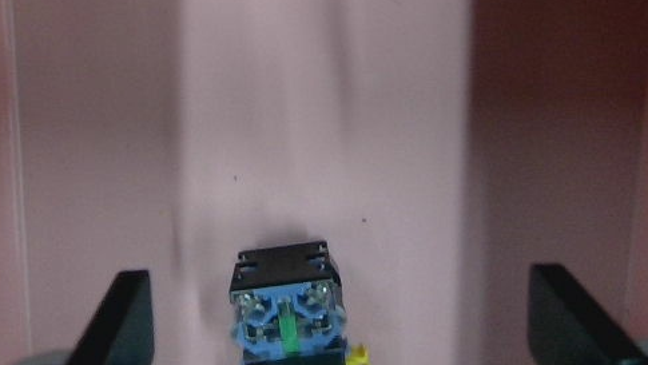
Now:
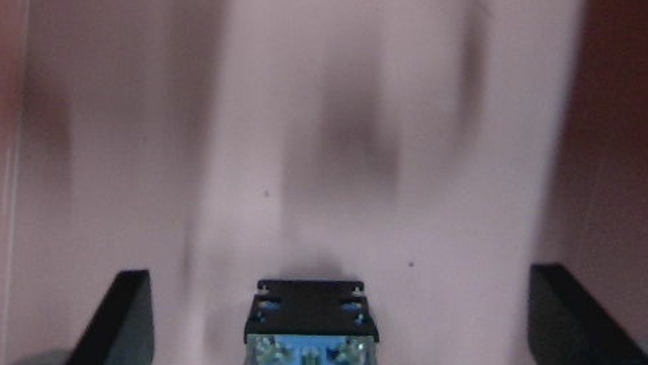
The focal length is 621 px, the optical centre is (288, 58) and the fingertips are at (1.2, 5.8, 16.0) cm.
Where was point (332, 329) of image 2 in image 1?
[299, 277]
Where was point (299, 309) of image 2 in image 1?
[272, 268]
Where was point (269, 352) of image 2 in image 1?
[250, 305]
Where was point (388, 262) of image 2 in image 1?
[345, 221]
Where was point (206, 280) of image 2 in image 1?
[195, 259]
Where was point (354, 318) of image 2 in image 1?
[318, 268]
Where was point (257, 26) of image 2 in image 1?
[209, 37]
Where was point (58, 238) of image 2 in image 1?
[65, 236]
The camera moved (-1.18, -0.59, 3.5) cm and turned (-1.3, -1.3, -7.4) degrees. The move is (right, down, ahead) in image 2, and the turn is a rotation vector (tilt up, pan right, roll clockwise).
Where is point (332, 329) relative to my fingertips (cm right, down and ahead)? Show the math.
In image 1: (299, 277)
Lens distortion: small
With the camera's turn undone = (299, 277) rotated by (1.3, 1.3, 7.4) degrees = (286, 262)
Disparity in y = 262 - 329 = -67 px
Pixels from centre = 262 - 58 = 204 px
Depth = (focal length * move down - pixels from centre * move ahead) / disparity = (621 * (-0.59) - 204 * 3.5) / (-67) = (-366.39 - 714) / (-67) = -1080.39 / (-67) = 16.1 cm
Right of the camera = (x - centre x) * depth / focal length = (332 - 288) * 16.1 / 621 = 1.1 cm
Down from the camera = (y - centre y) * depth / focal length = (329 - 58) * 16.1 / 621 = 7.0 cm
From the fingertips = (right, down, depth) - fingertips = (1.1, 7.0, 16.1) - (1.2, 5.8, 16.0) = (-0.1, 1.2, 0.1) cm
Is that point where the fingertips would close? maybe
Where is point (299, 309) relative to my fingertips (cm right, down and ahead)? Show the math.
In image 1: (272, 268)
Lens distortion: small
With the camera's turn undone = (272, 268) rotated by (1.3, 1.3, 7.4) degrees = (260, 249)
Disparity in y = 249 - 309 = -60 px
Pixels from centre = 249 - 58 = 191 px
Depth = (focal length * move down - pixels from centre * move ahead) / disparity = (621 * (-0.59) - 191 * 3.5) / (-60) = (-366.39 - 668.5) / (-60) = -1034.89 / (-60) = 17.2 cm
Right of the camera = (x - centre x) * depth / focal length = (299 - 288) * 17.2 / 621 = 0.3 cm
Down from the camera = (y - centre y) * depth / focal length = (309 - 58) * 17.2 / 621 = 7.0 cm
From the fingertips = (right, down, depth) - fingertips = (0.3, 7.0, 17.2) - (1.2, 5.8, 16.0) = (-0.9, 1.2, 1.2) cm
Is that point where the fingertips would close? maybe
